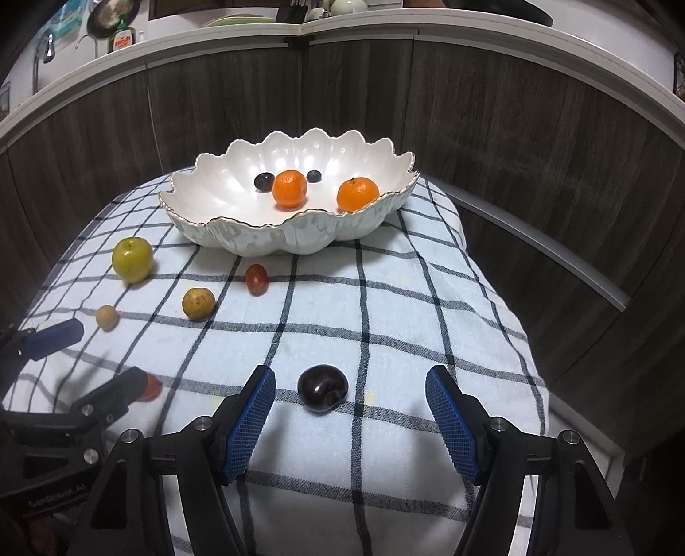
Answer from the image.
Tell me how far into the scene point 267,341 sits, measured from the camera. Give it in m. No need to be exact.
0.18 m
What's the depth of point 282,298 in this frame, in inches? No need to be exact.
8 in
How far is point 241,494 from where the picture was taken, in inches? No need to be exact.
4 in
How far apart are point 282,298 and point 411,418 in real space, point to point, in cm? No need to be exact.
13 cm
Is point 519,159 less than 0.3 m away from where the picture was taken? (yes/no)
No
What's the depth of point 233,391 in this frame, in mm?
151 mm
